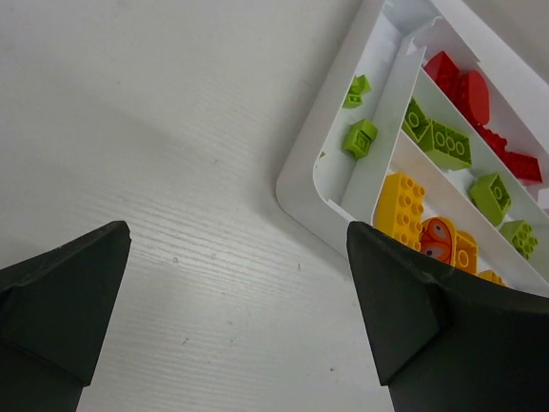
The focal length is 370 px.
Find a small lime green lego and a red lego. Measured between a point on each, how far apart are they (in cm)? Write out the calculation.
Small lime green lego: at (488, 192), depth ≈ 37.2 cm
Red lego: at (441, 69), depth ≈ 36.9 cm
Difference across the image ≈ 13.2 cm
Depth difference = 37.2 - 36.9 = 0.3 cm
Straight-line distance = sqrt(difference across the image^2 + depth difference^2) = sqrt(13.2^2 + 0.3^2) = 13.2 cm
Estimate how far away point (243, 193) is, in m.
0.249
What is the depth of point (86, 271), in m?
0.113
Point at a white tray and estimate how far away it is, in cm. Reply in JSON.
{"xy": [393, 38], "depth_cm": 38.0}
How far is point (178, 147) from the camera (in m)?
0.232
